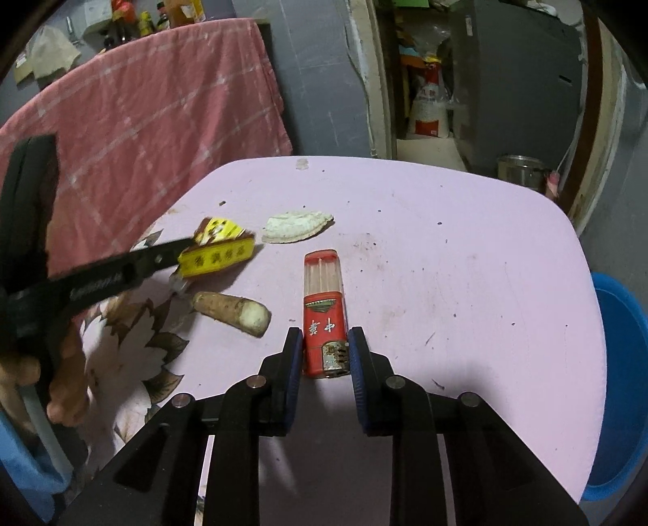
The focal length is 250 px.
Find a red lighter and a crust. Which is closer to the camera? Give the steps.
Red lighter: at (325, 311), depth ≈ 13.2 cm
Crust: at (298, 226), depth ≈ 19.2 cm
Comparison: 13.2 < 19.2
Closer to the camera: red lighter
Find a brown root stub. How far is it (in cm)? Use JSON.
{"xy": [231, 310], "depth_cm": 14.0}
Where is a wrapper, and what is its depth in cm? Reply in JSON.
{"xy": [218, 249], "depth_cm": 15.5}
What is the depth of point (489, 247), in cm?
14.6
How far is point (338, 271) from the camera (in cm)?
15.6
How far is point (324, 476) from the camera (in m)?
0.084
